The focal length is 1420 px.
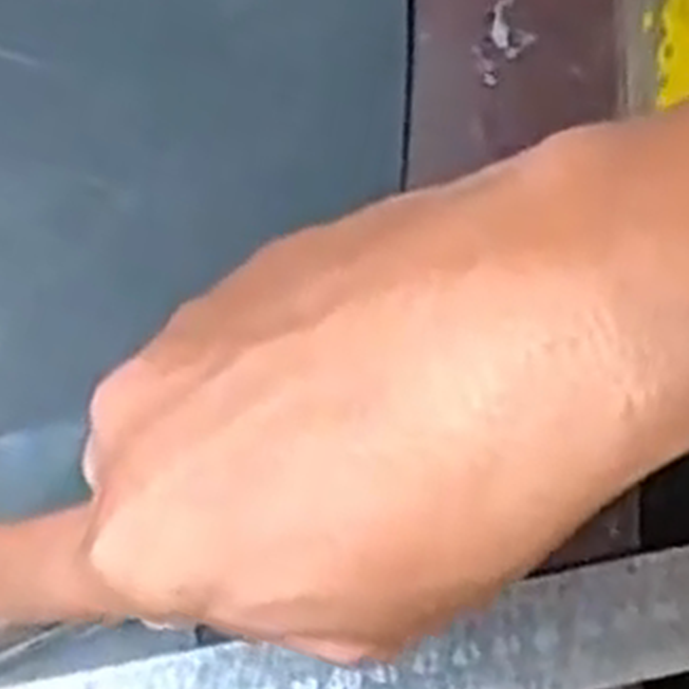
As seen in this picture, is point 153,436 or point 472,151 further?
point 472,151

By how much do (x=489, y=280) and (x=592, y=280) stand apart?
0.66 inches

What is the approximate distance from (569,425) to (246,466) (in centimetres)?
5.6

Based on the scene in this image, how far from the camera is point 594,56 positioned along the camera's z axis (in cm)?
39.1

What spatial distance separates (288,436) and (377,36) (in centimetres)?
18.0

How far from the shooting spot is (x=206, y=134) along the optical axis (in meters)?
0.386

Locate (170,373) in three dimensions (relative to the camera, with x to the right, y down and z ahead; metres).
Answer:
(-0.032, 0.005, 0.265)

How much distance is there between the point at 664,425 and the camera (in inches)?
8.97

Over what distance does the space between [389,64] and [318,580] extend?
0.602 ft

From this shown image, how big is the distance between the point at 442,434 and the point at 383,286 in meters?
0.028

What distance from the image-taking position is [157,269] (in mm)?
376

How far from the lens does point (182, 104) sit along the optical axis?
0.389 m

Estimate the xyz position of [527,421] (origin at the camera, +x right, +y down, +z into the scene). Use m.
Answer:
(0.029, 0.012, 0.229)

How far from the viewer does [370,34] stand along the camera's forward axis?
39.1 cm

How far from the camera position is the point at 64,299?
37.8 cm

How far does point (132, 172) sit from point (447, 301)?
0.173 m

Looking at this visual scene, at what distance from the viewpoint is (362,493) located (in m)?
0.238

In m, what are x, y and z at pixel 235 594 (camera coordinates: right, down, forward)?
(-0.019, 0.043, 0.254)

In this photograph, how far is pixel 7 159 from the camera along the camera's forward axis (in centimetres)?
38.8
